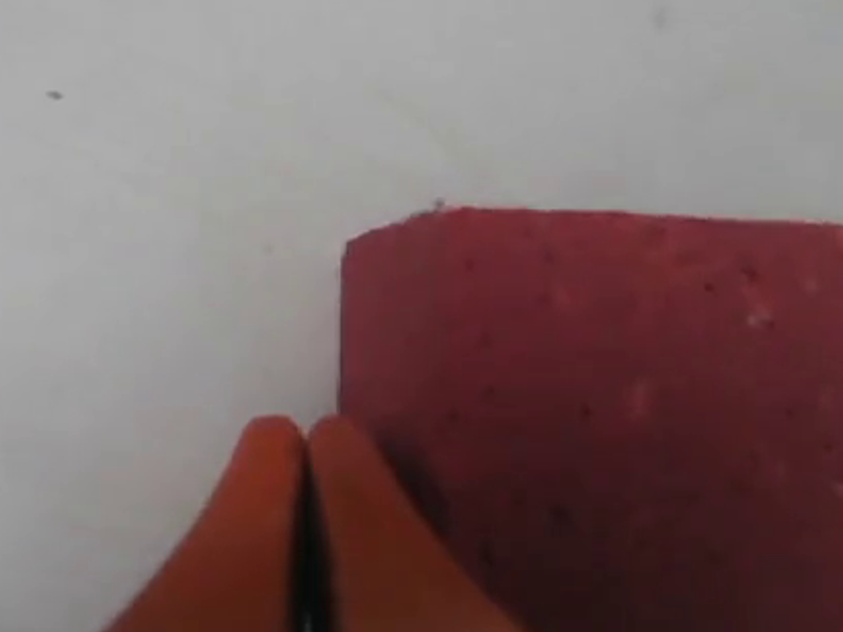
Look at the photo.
| required lateral move for the brick at <667, 462> | Right |
